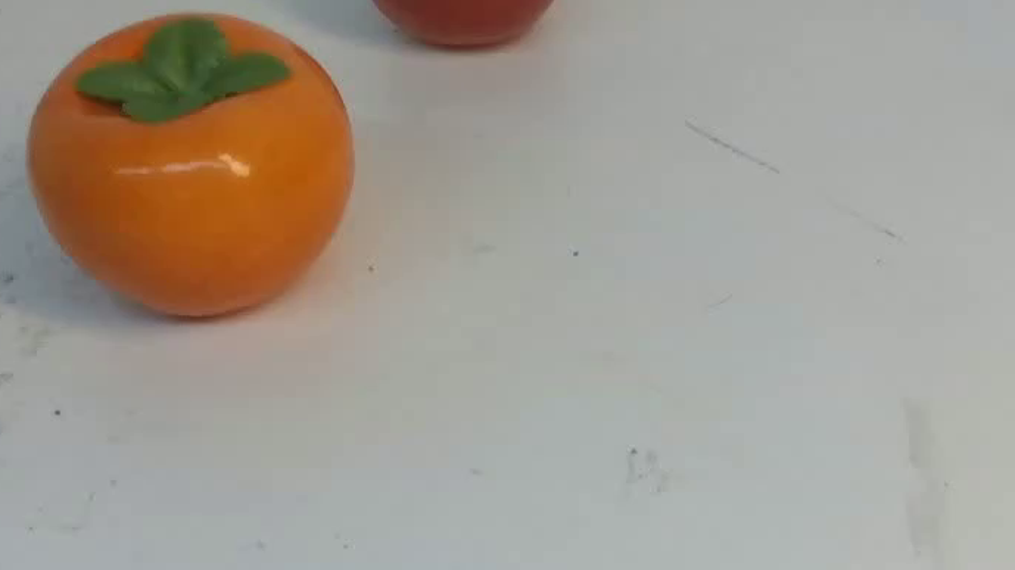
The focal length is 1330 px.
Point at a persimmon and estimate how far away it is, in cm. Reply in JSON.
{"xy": [189, 168], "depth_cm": 32.7}
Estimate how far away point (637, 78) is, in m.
0.47
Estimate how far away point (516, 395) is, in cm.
34.3
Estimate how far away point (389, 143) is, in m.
0.44
